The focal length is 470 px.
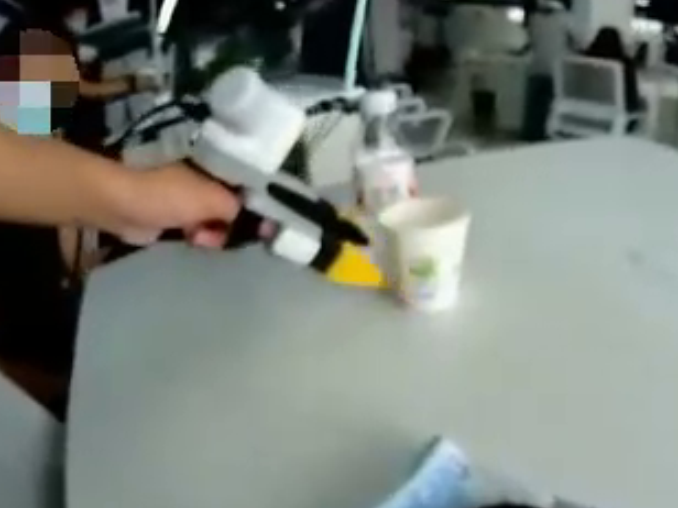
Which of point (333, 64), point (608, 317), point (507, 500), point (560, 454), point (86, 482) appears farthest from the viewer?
point (333, 64)

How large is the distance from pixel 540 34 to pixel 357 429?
3644 millimetres

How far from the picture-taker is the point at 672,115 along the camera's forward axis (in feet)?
8.90

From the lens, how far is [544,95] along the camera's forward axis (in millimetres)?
3117

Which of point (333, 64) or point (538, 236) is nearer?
point (538, 236)

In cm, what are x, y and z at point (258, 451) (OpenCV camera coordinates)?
(-5.7, 12.5, 28.3)

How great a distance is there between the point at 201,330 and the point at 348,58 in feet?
1.50

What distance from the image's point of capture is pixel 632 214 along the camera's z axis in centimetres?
53.4

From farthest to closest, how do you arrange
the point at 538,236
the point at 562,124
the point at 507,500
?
the point at 562,124 → the point at 538,236 → the point at 507,500

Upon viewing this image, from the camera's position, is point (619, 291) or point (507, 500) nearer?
point (507, 500)

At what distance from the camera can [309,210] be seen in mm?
417

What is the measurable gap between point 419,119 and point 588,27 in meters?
2.05

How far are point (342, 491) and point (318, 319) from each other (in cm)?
18.4

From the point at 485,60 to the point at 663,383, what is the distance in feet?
14.60

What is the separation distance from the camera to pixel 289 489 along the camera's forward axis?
0.824 feet

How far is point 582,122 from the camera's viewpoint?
2463mm

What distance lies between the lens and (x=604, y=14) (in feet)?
10.92

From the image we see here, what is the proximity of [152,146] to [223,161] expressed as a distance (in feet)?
5.47

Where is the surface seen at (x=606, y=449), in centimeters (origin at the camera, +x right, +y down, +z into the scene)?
(15.9, 11.5, 22.9)

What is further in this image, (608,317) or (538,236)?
(538,236)

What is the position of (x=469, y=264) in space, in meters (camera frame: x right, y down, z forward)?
(0.131, 0.010, 0.457)

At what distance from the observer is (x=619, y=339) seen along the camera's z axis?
31.7cm

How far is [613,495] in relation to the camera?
0.654ft
